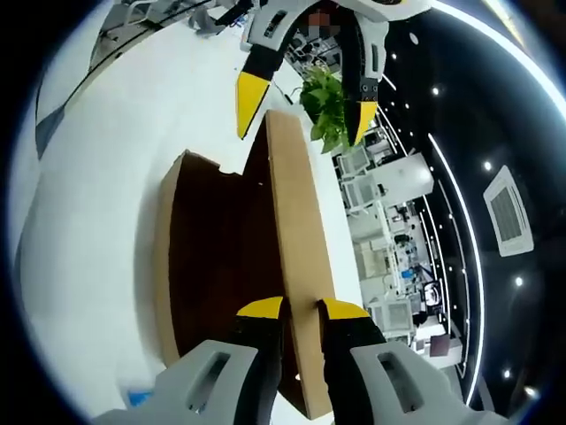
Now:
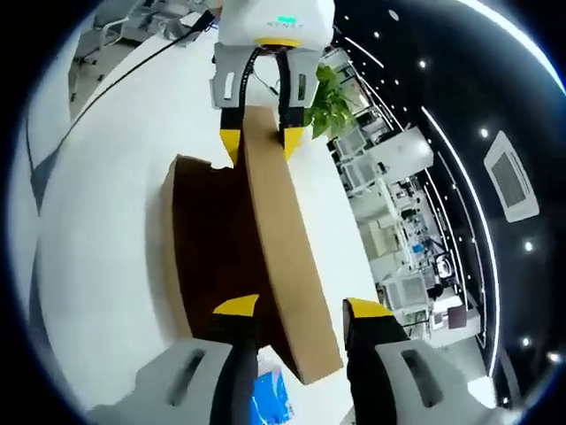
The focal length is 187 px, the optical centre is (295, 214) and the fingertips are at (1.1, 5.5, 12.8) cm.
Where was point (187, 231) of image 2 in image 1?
[182, 235]
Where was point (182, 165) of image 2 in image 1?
[189, 161]
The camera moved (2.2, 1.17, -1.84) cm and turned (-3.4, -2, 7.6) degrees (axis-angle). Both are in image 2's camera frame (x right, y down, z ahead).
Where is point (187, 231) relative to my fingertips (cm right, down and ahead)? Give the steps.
In image 1: (182, 235)
Lens distortion: too large to triangulate
Depth ≈ 27.8 cm
Right of the camera ≈ -18.5 cm
Down from the camera ≈ 2.8 cm
From the fingertips = (right, down, depth) − fingertips = (-18.5, 2.8, 27.8) − (1.1, 5.5, 12.8) = (-19.6, -2.7, 15.0) cm
Would the fingertips close on that exact spot? no
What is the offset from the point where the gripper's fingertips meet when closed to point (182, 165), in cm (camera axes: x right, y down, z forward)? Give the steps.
In image 1: (189, 161)
Lens distortion: too large to triangulate
Depth ≈ 23.9 cm
Right of the camera ≈ -17.2 cm
Down from the camera ≈ -7.6 cm
From the fingertips = (right, down, depth) − fingertips = (-17.2, -7.6, 23.9) − (1.1, 5.5, 12.8) = (-18.3, -13.1, 11.1) cm
Would the fingertips close on that exact spot? no
